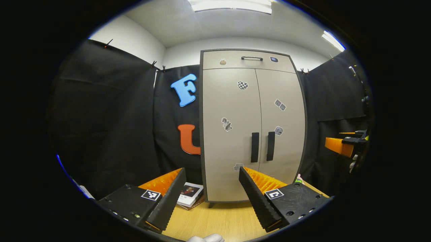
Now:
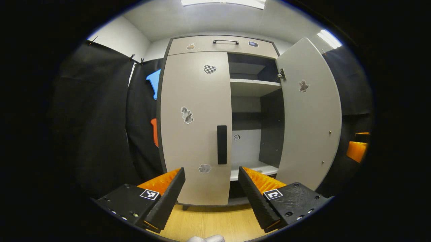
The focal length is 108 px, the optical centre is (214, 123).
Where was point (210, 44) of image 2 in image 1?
[239, 60]
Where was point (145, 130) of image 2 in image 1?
[172, 135]
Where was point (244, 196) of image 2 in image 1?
hidden
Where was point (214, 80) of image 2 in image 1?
[247, 95]
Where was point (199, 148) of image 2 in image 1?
[236, 151]
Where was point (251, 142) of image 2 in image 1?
hidden
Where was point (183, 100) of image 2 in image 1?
[222, 112]
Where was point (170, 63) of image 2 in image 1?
[207, 78]
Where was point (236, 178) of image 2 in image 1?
hidden
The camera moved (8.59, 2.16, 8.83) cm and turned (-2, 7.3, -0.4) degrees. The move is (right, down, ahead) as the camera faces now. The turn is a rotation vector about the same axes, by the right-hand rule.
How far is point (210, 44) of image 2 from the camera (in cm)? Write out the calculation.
Same point in image 1: (239, 60)
Lens distortion: too large to triangulate
Depth ≈ 33.9 cm
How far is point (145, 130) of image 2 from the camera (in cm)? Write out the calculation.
Same point in image 1: (172, 135)
Lens distortion: too large to triangulate
Depth ≈ 74.3 cm
